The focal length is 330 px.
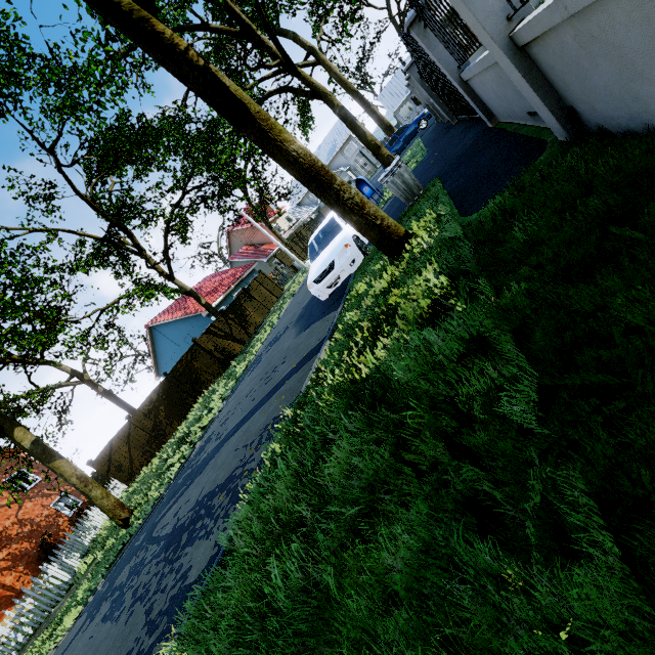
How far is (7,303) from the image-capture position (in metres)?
8.66

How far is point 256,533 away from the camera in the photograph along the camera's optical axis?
2840 mm

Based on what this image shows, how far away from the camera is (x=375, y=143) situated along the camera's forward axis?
1494 centimetres

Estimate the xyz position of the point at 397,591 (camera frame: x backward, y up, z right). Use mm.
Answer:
(-1517, -1220, 325)

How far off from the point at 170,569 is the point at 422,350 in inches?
195

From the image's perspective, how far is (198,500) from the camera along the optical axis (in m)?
5.93

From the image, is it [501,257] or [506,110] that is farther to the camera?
[506,110]

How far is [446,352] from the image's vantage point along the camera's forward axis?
2455 millimetres

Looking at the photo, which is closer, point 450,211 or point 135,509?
point 450,211

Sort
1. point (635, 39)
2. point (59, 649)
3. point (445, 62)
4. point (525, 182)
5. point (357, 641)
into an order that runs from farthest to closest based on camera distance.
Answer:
1. point (59, 649)
2. point (445, 62)
3. point (525, 182)
4. point (635, 39)
5. point (357, 641)

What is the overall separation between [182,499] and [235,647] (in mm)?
5531

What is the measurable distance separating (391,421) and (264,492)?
78.9 inches

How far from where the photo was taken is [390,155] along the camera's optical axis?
49.5 ft

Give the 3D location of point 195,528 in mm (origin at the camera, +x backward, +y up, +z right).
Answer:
(-5000, -3070, -2008)

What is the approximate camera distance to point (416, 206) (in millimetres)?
7160

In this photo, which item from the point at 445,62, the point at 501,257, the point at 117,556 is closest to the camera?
the point at 501,257

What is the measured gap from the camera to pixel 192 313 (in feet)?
86.7

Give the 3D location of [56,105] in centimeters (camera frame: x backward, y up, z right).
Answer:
(-1170, 791, -967)

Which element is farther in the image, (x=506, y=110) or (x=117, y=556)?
(x=117, y=556)

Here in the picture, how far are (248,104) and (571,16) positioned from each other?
3.73 meters

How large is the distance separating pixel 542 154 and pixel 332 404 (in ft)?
12.4

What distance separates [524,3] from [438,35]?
378 cm

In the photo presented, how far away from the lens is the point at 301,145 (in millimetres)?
4809
